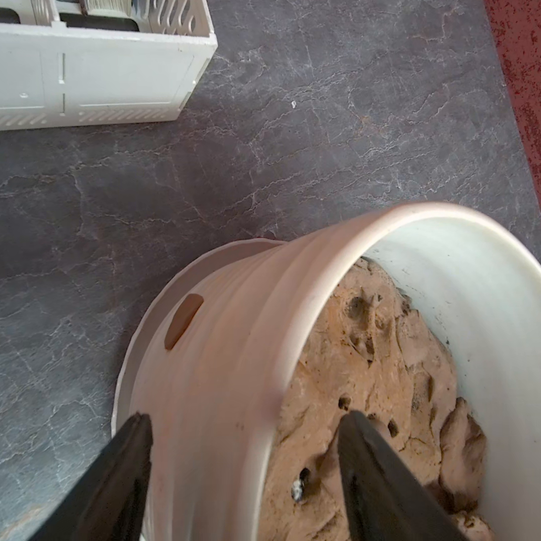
The ceramic pot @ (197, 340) lies ahead of the gripper tips, along the gripper axis, by 4.1 centimeters.
The side-to-side move that centers the gripper on the ceramic pot is 2.0 centimeters to the left.
